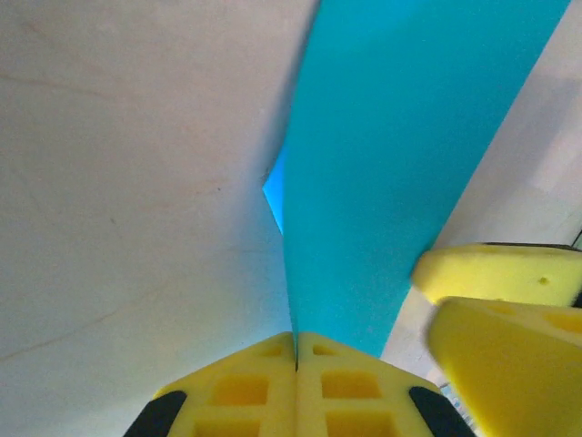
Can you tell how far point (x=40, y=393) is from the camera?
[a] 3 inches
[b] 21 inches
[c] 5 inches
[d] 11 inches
[a]
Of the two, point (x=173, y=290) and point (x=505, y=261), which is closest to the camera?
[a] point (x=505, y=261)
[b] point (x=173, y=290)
[b]
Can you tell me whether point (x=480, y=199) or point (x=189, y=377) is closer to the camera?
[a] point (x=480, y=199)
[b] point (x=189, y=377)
[b]
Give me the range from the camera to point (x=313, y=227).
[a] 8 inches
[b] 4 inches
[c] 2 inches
[b]
